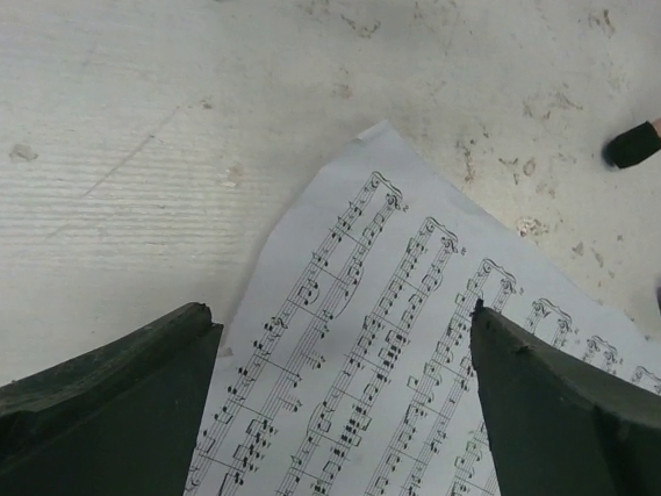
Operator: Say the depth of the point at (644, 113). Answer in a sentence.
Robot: That's 298 millimeters.
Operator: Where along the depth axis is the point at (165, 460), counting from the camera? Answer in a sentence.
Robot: The point at (165, 460) sits about 113 millimeters away.
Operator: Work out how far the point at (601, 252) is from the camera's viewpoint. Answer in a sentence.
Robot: I'd estimate 284 millimeters.
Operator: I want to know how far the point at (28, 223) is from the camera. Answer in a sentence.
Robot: The depth is 196 millimeters.
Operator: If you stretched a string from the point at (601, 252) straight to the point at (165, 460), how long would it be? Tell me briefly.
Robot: approx 263 millimeters
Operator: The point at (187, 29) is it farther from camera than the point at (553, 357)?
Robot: Yes.
